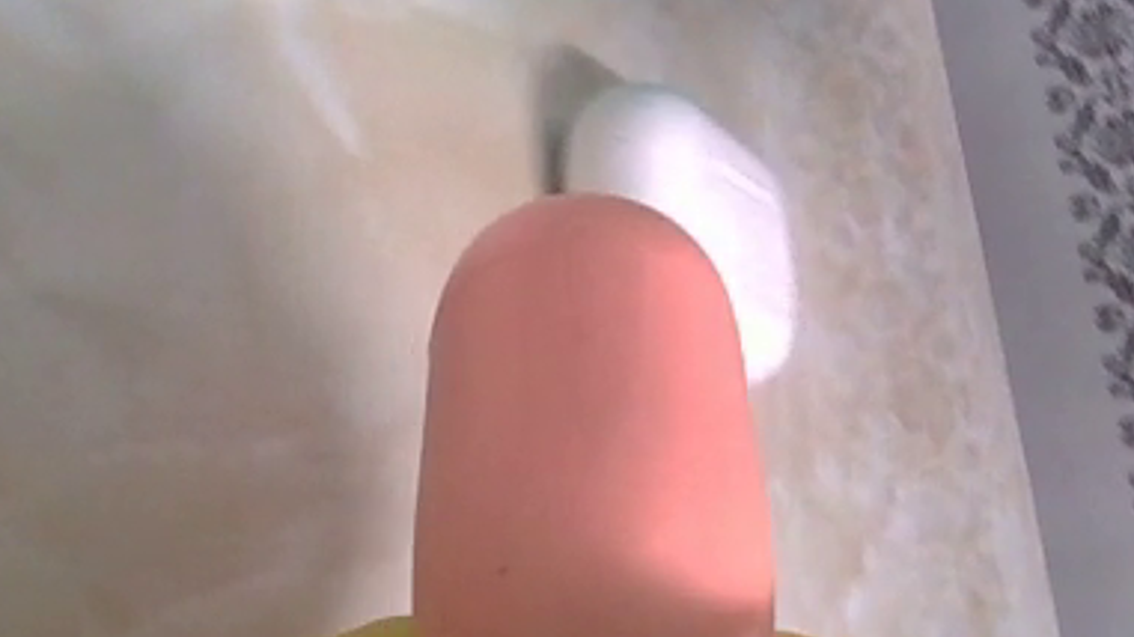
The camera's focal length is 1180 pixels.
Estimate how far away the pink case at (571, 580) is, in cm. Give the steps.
Real span ≈ 2.0 cm
Opposite edges: (415, 580), (772, 580)
Apparent span = 772 − 415 = 357 px
Depth = focal length × real span / apparent span = 1180 × 2.0 / 357 = 6.6 cm
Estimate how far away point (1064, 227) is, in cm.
61.2
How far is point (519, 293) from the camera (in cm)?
7.2
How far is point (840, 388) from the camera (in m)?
0.30
